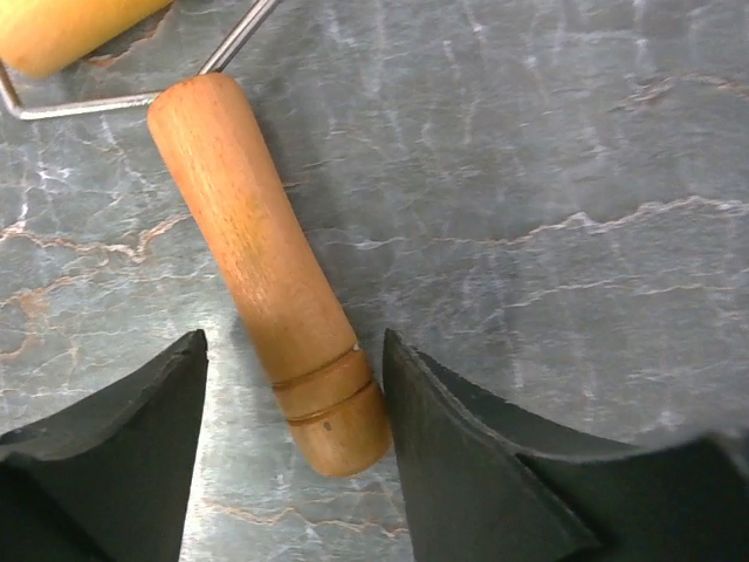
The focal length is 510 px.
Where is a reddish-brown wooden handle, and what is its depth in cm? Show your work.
Location: (268, 264)
Edge pixels: (182, 81), (364, 469)
Size in pixels = sqrt((364 - 182)^2 + (469 - 81)^2) = 429 px
Actual size ≈ 11.9 cm
Depth = focal length * actual size / size in pixels = 510 * 11.9 / 429 = 14.1 cm
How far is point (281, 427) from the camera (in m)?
0.166
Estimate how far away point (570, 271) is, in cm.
14.8
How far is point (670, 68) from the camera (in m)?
0.141
